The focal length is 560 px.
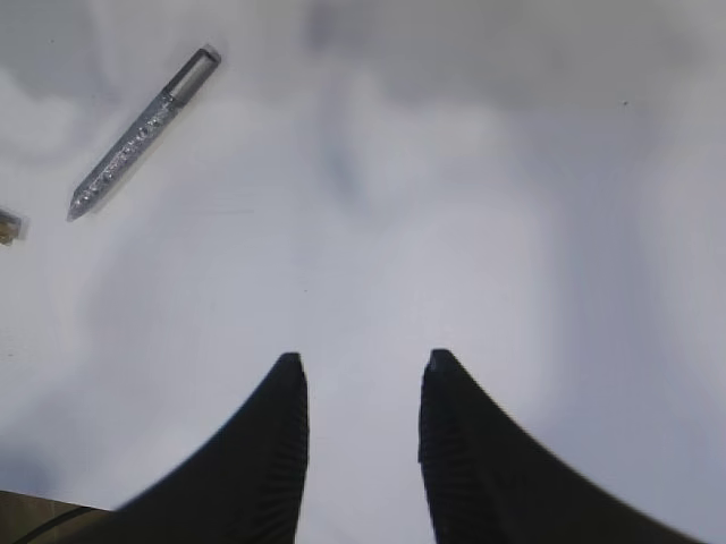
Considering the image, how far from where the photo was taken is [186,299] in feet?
1.114

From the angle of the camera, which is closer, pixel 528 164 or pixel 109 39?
pixel 528 164

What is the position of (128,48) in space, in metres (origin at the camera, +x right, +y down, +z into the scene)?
(-0.134, -0.116, 0.319)

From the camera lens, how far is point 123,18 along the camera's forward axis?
31.7 cm

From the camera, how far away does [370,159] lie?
304 mm

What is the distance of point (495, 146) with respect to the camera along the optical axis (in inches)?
11.47

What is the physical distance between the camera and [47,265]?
13.93 inches

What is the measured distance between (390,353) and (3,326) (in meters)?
0.256

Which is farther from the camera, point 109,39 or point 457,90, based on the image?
point 109,39

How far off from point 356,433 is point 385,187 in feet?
0.485

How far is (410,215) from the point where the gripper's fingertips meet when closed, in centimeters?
19.2

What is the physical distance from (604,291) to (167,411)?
0.271 meters

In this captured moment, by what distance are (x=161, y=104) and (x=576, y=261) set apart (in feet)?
0.785

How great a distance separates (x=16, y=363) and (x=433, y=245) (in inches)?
11.29

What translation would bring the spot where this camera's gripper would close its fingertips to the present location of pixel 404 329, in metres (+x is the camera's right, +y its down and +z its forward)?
(0.023, 0.019, 0.196)

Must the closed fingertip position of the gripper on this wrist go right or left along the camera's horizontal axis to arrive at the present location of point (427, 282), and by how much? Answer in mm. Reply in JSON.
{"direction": "right", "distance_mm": 36}

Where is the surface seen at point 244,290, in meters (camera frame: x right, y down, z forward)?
(-0.072, 0.023, 0.331)

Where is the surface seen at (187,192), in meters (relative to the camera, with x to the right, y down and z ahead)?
(-0.104, -0.035, 0.327)

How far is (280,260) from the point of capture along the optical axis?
324 mm

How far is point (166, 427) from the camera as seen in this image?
358 millimetres

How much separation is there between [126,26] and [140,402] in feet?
0.749

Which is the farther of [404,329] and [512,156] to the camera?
[404,329]

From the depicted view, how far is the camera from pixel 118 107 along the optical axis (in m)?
0.326

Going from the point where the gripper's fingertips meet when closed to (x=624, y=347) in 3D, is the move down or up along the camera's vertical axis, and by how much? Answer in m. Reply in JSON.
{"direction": "down", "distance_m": 0.025}

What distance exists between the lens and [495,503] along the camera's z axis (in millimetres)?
67
